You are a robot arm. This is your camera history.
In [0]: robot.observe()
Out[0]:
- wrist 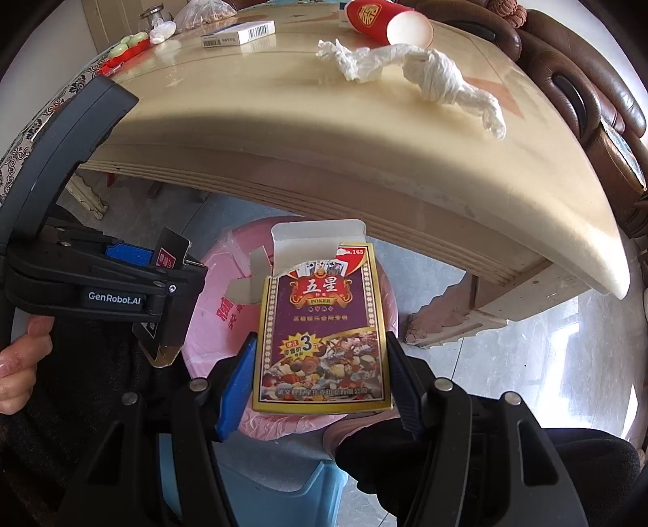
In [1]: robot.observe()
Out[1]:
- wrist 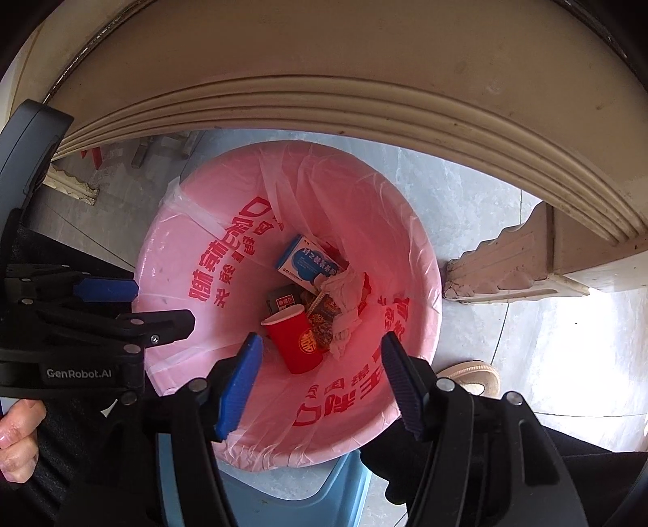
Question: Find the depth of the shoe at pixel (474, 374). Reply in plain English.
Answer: Roughly 0.321 meters.

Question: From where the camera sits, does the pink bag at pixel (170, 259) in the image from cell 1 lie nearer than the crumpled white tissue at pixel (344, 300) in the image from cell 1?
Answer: Yes.

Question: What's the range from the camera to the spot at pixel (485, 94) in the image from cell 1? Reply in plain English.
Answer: Looks like 0.042 meters.

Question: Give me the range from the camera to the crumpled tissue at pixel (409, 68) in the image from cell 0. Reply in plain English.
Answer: It's about 0.101 meters away.

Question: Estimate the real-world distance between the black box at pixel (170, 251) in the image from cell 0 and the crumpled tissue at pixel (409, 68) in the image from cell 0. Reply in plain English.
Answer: 0.204 meters

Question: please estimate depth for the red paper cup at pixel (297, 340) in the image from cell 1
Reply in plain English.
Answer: 0.329 meters.

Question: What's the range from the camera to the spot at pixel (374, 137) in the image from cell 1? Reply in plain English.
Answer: Its depth is about 0.083 meters.

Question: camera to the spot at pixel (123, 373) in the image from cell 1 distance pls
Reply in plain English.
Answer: It's about 0.065 meters away.

